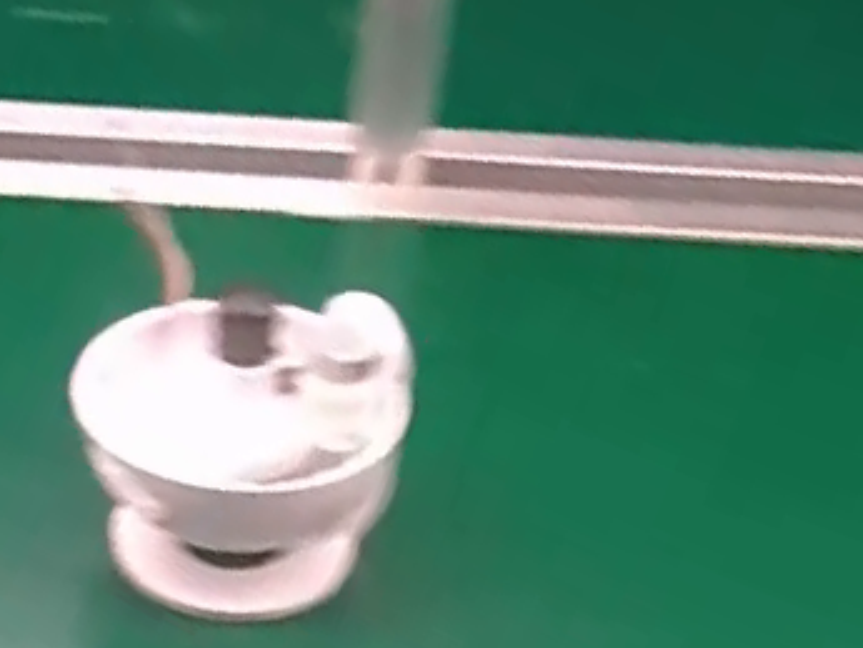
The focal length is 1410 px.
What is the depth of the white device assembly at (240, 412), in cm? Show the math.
Opposite edges: (345, 290), (234, 622)
Actual span ≈ 13.4 cm
Apparent span = √((345 − 234)² + (622 − 290)²) = 350 px
Distance = focal length × actual span ÷ apparent span = 1410 × 13.4 ÷ 350 = 54.0 cm
